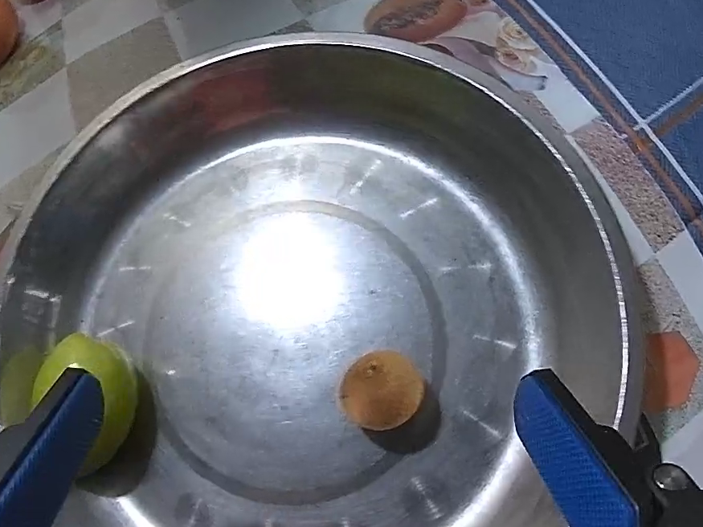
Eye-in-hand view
[request] Suppose the planner mirrors the frame horizontally. Which side, left or right, holds the green apple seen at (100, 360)?
[reply] right
[request] If the robot finishes with the small brown round fruit seen at (381, 389) and moves on to the green apple, is its sideways motion in the image to the right or left?
[reply] left
